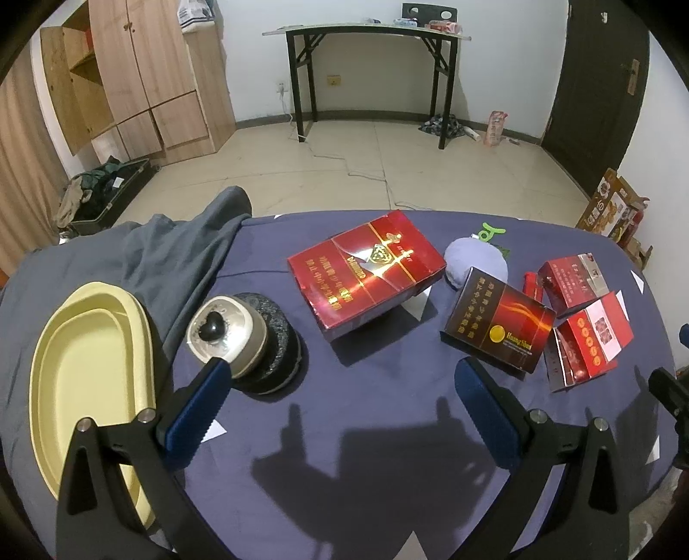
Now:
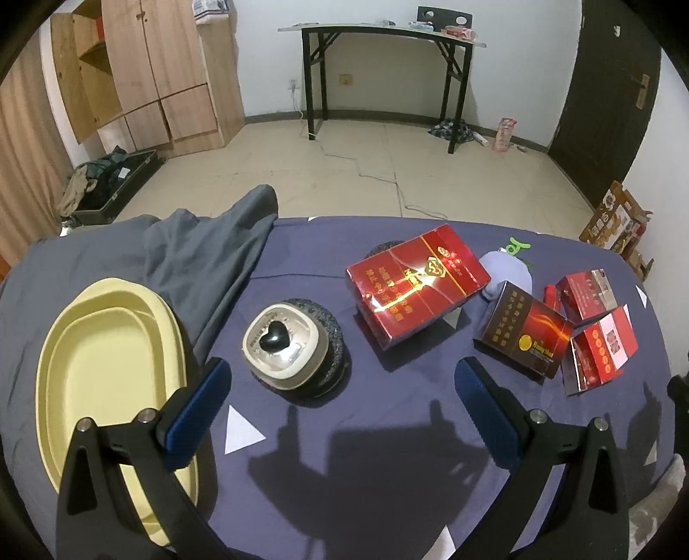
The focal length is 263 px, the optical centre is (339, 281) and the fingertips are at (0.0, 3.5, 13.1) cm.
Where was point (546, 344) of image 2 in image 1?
[522, 335]
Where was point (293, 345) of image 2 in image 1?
[229, 334]
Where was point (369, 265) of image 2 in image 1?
[309, 255]
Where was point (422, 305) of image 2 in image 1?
[364, 293]
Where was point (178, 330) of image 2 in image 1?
[147, 328]
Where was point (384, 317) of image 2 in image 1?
[322, 307]
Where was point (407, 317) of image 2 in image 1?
[345, 307]
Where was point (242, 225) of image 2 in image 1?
[210, 226]
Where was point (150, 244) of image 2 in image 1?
[127, 249]
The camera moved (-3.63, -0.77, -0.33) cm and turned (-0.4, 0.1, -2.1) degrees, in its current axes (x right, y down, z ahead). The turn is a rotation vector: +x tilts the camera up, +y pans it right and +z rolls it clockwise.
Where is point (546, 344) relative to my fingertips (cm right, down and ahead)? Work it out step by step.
Match in image 1: (522, 335)
Lens distortion: too large to triangulate
Depth ≈ 16.2 cm
Right of the camera ≈ 17.0 cm
Down from the camera ≈ 5.2 cm
From the fingertips = (right, down, depth) - fingertips = (17.0, 5.2, 16.2) - (0.0, 3.5, 13.1) = (17.0, 1.7, 3.1) cm
Would the fingertips close on that exact spot? no
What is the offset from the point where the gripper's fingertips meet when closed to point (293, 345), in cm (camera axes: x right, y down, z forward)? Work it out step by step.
Match in image 1: (229, 334)
Lens distortion: too large to triangulate
Depth ≈ 13.1 cm
Right of the camera ≈ -2.4 cm
Down from the camera ≈ 3.3 cm
From the fingertips = (right, down, depth) - fingertips = (-2.4, 3.3, 13.1) - (0.0, 3.5, 13.1) = (-2.4, -0.2, 0.0) cm
Would the fingertips close on that exact spot? maybe
